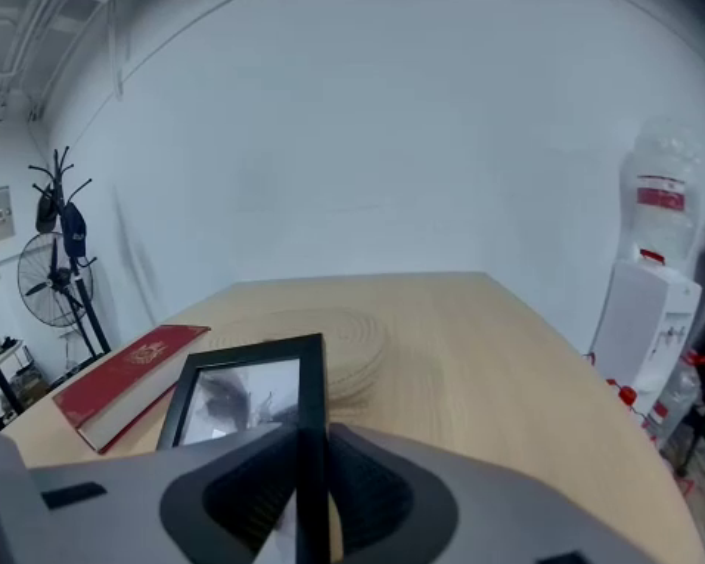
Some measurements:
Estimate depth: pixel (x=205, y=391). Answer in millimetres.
116 mm.
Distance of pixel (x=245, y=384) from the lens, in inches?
4.7 in.
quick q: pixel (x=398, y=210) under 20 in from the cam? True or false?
False.
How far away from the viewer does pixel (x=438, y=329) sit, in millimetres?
388 mm.
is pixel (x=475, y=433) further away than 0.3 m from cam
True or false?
False.
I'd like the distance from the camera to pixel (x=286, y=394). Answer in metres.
0.112 m.
